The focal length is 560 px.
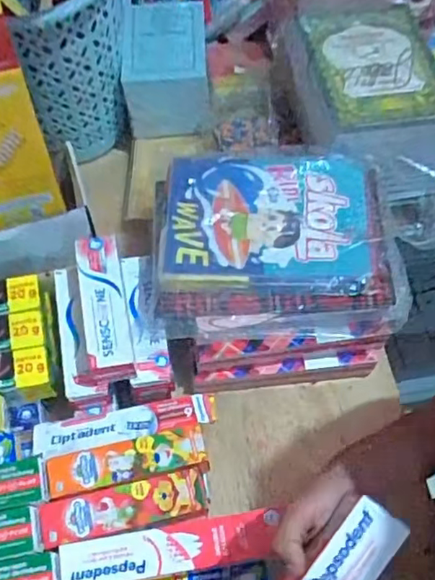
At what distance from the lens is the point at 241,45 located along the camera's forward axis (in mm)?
950

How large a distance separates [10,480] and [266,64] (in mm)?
651

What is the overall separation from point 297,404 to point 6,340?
330 millimetres

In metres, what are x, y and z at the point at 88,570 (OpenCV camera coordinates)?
(-0.120, 0.259, 0.474)

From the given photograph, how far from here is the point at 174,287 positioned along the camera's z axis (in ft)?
1.969

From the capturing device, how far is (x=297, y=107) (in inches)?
28.15

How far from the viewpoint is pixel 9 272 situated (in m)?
0.728

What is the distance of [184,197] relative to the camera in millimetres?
655

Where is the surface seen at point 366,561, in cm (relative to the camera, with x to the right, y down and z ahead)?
(11.0, 19.8, 37.4)

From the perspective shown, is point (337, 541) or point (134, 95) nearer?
point (337, 541)

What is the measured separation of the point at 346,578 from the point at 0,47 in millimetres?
543

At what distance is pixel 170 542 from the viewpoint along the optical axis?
489mm

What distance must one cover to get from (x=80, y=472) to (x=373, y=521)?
0.961 feet

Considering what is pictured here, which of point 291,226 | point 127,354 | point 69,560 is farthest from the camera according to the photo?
point 291,226

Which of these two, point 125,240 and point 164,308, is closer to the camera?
point 164,308

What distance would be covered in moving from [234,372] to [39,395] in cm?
21.4

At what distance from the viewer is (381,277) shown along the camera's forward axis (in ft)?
1.940

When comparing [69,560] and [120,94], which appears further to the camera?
[120,94]

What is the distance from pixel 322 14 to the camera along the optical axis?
0.791 m

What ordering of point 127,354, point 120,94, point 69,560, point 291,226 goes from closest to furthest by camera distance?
point 69,560 < point 127,354 < point 291,226 < point 120,94

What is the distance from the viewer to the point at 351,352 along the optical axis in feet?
2.067

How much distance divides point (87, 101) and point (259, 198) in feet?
0.904

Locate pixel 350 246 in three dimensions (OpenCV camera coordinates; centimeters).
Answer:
(13.7, -3.6, 60.8)
